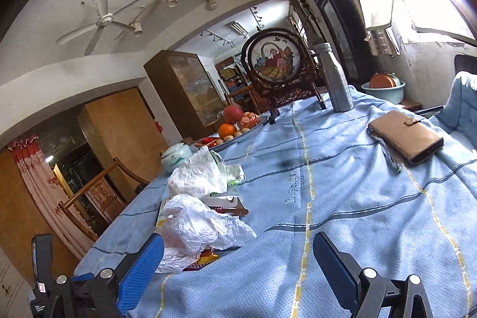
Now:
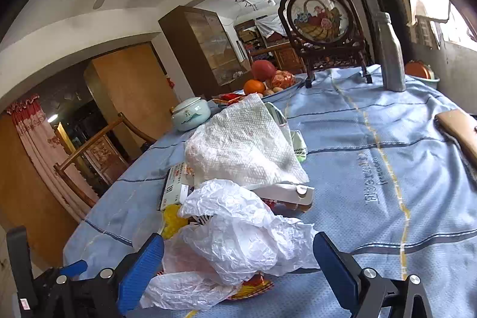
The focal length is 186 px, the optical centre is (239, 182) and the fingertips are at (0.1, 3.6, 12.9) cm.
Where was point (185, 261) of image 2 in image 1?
[167, 242]
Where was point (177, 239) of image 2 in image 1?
[163, 229]
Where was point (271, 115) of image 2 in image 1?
[213, 158]
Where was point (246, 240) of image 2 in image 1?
[196, 222]
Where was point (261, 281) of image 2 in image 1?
[211, 253]
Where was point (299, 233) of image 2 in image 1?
[229, 222]
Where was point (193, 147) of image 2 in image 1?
[172, 181]
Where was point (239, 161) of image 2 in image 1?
[193, 186]
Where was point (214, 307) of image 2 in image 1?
[184, 270]
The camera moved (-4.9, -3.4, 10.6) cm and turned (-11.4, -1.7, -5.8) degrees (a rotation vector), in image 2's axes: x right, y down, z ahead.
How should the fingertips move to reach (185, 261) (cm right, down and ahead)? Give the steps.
Same point in image 1: (167, 242)
Lens distortion: small
Corrected for the turn = (167, 242) rotated by (11.4, 1.7, 5.8) degrees = (172, 196)
Parallax in y = 196 - 261 = -65 px
Pixels from centre = 196 - 182 = 14 px
Depth = (focal length * move down - pixels from centre * move ahead) / parallax = (186 * (-3.4) - 14 * 10.6) / (-65) = (-632.4 - 148.4) / (-65) = -780.8 / (-65) = 12.0 cm
Right of the camera ≈ -3.8 cm
Down from the camera ≈ 5.6 cm
From the fingertips = (right, down, depth) - fingertips = (-3.8, 5.6, 12.0) - (0.1, 3.6, 12.9) = (-3.9, 2.0, -0.9) cm
Between the fingers? maybe
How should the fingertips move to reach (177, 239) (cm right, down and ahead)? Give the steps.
Same point in image 1: (163, 229)
Lens distortion: small
Corrected for the turn = (163, 229) rotated by (11.4, 1.7, 5.8) degrees = (169, 184)
Parallax in y = 184 - 239 = -55 px
Pixels from centre = 184 - 182 = 2 px
Depth = (focal length * move down - pixels from centre * move ahead) / parallax = (186 * (-3.4) - 2 * 10.6) / (-55) = (-632.4 - 21.2) / (-55) = -653.6 / (-55) = 11.9 cm
Right of the camera ≈ -4.3 cm
Down from the camera ≈ 3.9 cm
From the fingertips = (right, down, depth) - fingertips = (-4.3, 3.9, 11.9) - (0.1, 3.6, 12.9) = (-4.4, 0.3, -1.0) cm
Between the fingers? maybe
